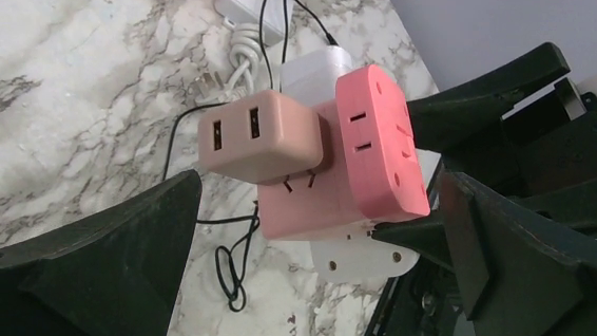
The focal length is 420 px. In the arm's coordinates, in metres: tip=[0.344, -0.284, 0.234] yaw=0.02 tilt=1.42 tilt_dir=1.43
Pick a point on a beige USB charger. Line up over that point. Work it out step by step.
Beige USB charger: at (261, 138)
Where the gripper would land: (97, 255)
Error right in the picture ~ -0.018 m (as if seen from straight overhead; perspective puts the point's pixel right of the landing spot)
Error up in the picture ~ 0.015 m
Picture right, in the arm's axes = (cos(yaw), sin(yaw)) = (cos(0.02), sin(0.02)) = (1.000, 0.020)
Picture up, in the arm's axes = (-sin(yaw), cos(yaw)) = (-0.020, 1.000)
Move = error right * picture right + error up * picture up = -0.018 * (1.000, 0.020) + 0.015 * (-0.020, 1.000) = (-0.018, 0.015) m
New position = tip + move = (0.344, -0.284) + (-0.018, 0.015) = (0.326, -0.269) m
Length of the move = sqrt((-0.018)**2 + 0.015**2) = 0.023 m
Already lined up (within 0.02 m)? 0.023 >= 0.02, so no
